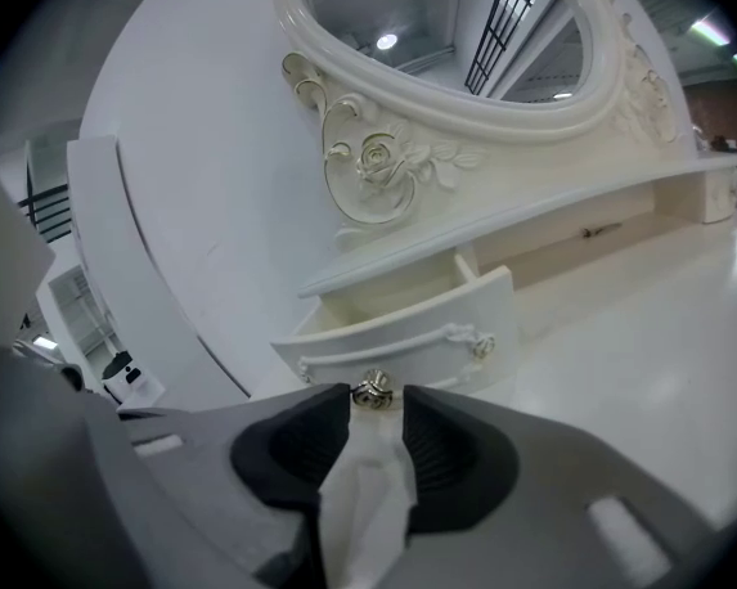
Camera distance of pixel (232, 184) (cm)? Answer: 33.4 cm
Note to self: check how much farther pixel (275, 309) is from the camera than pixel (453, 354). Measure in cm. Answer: 35.4 cm
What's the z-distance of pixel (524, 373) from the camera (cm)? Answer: 11.5 cm
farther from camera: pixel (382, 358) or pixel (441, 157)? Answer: pixel (441, 157)
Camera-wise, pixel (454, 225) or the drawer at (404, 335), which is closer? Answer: the drawer at (404, 335)
